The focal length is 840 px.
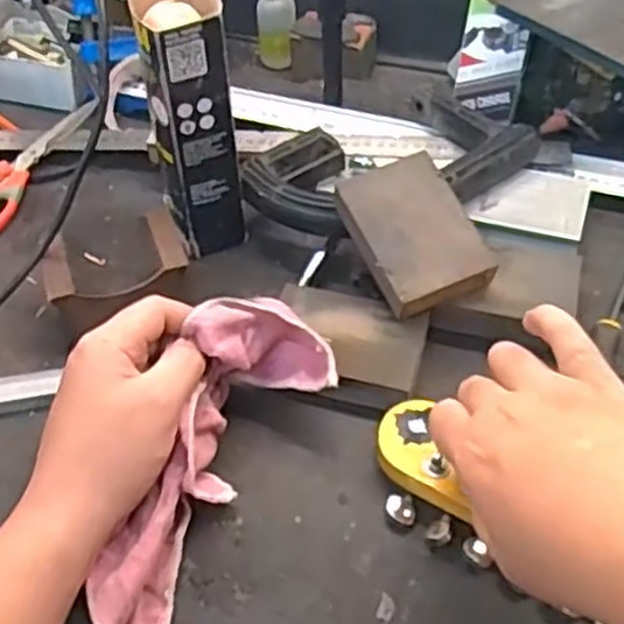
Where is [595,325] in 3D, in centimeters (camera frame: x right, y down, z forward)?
(18.9, 0.9, 57.1)

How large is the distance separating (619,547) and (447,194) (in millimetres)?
292

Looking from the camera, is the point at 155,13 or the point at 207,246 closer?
the point at 155,13

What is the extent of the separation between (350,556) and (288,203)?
0.253m

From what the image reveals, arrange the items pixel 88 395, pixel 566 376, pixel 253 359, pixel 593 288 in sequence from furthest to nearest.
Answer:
1. pixel 593 288
2. pixel 253 359
3. pixel 88 395
4. pixel 566 376

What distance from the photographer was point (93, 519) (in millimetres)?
435

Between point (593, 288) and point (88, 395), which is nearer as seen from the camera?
point (88, 395)

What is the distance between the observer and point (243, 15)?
833 millimetres

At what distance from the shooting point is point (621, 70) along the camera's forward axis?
599 mm

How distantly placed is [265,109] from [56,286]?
28.8cm

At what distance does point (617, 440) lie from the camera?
1.206ft

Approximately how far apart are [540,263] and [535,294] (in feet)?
0.114

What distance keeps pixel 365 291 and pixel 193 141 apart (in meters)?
0.164

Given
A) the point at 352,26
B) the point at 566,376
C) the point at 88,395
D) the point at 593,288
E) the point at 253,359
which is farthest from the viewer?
the point at 352,26

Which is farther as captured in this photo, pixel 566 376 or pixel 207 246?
pixel 207 246

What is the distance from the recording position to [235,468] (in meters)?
0.512

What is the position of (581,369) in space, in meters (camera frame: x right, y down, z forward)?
(0.126, 0.026, 0.404)

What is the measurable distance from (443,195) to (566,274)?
0.100m

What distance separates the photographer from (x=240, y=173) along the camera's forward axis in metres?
0.617

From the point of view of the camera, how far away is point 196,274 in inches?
24.91

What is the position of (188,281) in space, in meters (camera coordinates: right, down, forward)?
(-0.094, -0.023, 0.627)

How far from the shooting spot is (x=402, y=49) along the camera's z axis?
0.803m

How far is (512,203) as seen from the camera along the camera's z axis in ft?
2.092
